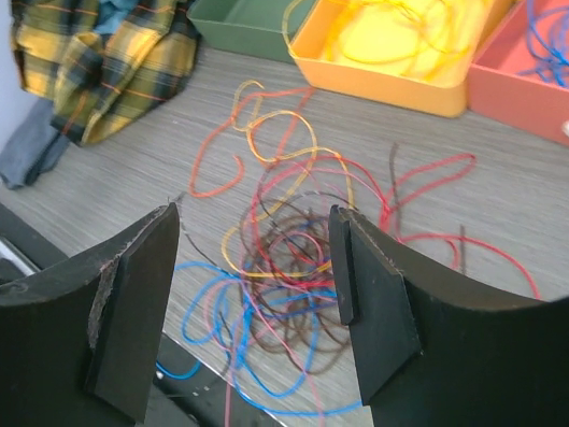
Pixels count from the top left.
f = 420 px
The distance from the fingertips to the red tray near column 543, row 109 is 29.7 centimeters.
